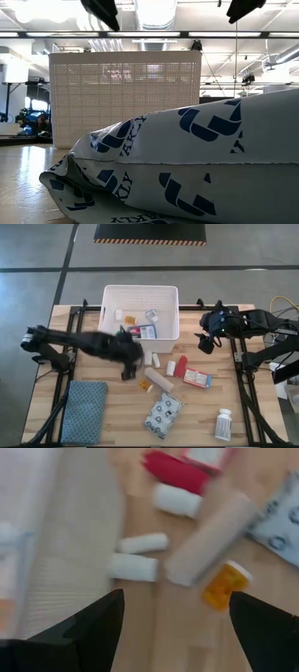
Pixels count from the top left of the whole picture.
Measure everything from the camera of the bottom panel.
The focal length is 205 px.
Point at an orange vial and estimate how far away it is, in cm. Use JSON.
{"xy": [226, 583], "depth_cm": 30.0}
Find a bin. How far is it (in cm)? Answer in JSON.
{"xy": [6, 541], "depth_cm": 33.2}
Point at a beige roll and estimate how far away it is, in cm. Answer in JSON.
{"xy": [210, 541], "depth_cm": 29.2}
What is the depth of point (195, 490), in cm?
33.0
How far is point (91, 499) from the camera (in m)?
0.233
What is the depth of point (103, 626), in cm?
7.5
